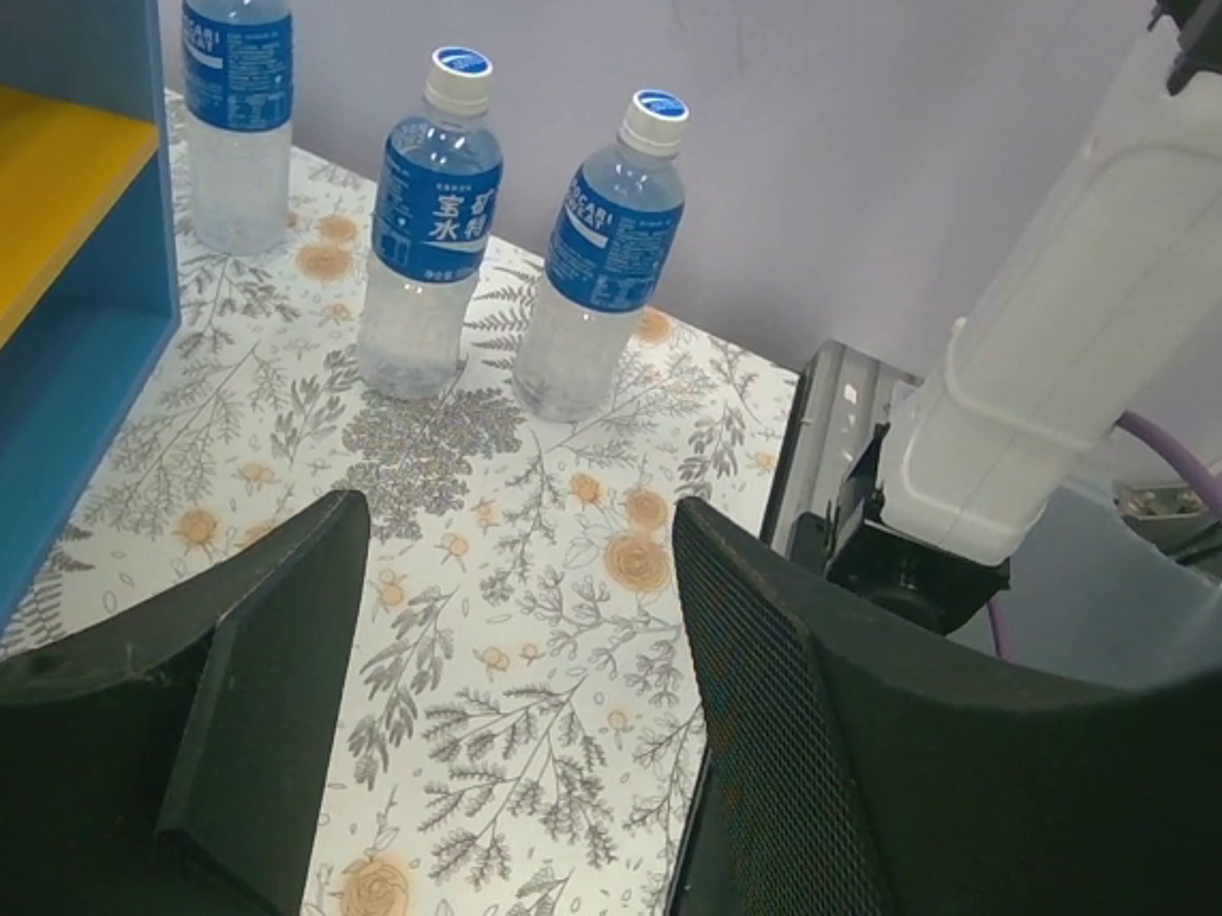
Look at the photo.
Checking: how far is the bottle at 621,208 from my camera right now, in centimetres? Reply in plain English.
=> The distance from the camera to the bottle at 621,208 is 43.0 cm.
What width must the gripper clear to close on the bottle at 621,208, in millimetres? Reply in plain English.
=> The true width of the bottle at 621,208 is 63 mm.
